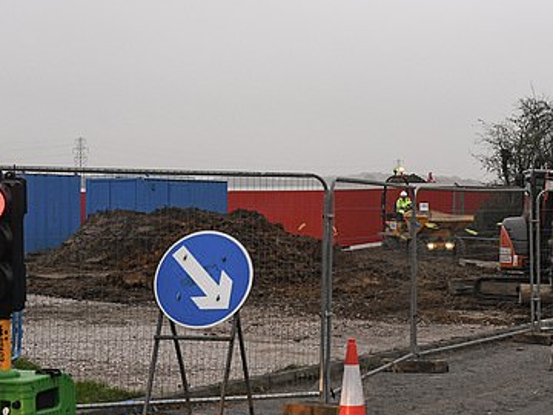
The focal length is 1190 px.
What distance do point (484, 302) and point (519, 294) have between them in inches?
50.0

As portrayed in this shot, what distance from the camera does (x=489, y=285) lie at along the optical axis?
21331 millimetres

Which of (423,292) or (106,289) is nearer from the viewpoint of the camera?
(106,289)

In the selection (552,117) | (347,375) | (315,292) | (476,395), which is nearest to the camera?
(347,375)

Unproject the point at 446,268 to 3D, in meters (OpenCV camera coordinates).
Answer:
(2.72, 0.97, 19.04)

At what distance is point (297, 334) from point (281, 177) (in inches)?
136

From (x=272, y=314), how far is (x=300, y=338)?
0.62 meters

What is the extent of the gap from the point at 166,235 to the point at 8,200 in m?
4.18

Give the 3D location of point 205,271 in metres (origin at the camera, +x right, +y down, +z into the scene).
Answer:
(-0.55, 0.49, 9.27)

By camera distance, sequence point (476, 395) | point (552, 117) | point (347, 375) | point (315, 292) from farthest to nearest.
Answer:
point (552, 117) > point (315, 292) > point (476, 395) > point (347, 375)

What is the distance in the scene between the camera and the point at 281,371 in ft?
42.7

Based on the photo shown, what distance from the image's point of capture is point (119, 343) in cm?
1188

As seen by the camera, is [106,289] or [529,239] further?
[529,239]

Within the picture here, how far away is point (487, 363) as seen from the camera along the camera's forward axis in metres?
14.4

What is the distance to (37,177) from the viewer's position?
1179 cm

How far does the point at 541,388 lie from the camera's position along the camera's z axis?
12.4 meters

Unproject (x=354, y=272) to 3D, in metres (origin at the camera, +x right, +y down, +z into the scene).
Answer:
(1.15, 0.97, 17.69)

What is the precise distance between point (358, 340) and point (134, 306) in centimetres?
540

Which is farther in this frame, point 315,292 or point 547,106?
point 547,106

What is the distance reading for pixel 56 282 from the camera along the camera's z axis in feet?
39.2

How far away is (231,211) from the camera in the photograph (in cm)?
2057

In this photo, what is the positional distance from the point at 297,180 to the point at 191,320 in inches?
162

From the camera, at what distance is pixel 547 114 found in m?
51.8
